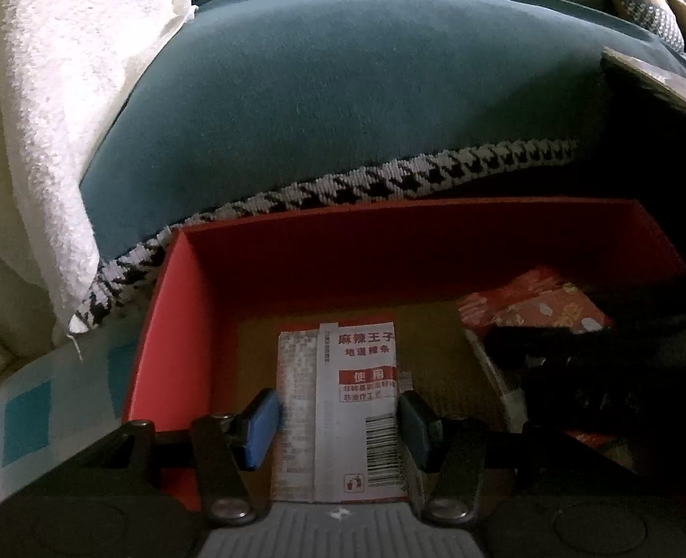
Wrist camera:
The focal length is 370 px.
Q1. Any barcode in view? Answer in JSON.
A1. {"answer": true}

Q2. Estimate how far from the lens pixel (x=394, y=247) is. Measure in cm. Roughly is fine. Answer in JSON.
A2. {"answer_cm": 20}

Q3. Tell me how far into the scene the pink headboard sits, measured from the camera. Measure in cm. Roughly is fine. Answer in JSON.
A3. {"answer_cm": null}

